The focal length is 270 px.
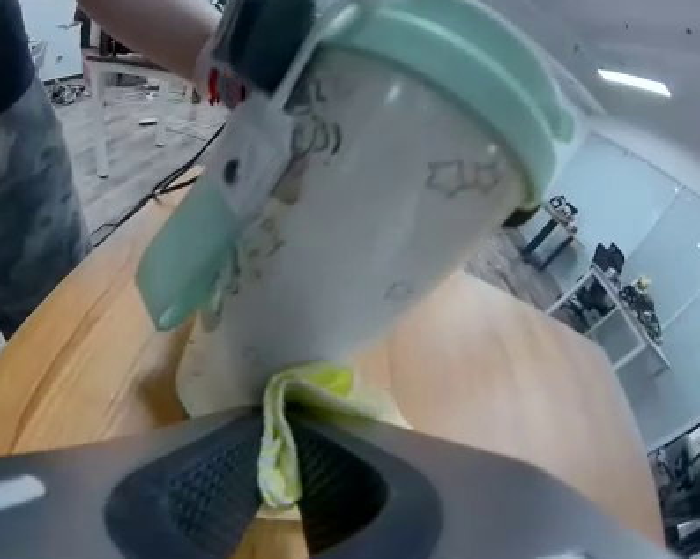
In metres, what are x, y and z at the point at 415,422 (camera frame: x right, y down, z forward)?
(0.057, 0.115, 0.209)

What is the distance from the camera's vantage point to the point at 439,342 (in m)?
0.295

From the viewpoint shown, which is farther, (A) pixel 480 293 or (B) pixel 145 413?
(A) pixel 480 293

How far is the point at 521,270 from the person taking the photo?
330.8cm

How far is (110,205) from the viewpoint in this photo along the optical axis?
1.061m

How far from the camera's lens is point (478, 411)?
0.250 m

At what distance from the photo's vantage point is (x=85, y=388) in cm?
10.9

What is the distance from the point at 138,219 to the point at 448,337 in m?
0.365

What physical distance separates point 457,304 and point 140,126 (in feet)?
9.470

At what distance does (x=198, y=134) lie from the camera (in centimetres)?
205.5

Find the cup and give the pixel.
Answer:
(369, 175)

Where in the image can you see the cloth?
(286, 441)

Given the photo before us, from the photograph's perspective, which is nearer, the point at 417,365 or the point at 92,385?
the point at 92,385

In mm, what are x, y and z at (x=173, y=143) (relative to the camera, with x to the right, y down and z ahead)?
(-1434, -1181, 1773)

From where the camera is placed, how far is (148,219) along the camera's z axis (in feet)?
0.726

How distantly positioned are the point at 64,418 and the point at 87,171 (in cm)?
198.3

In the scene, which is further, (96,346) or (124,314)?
(124,314)

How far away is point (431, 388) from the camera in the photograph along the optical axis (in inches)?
9.54
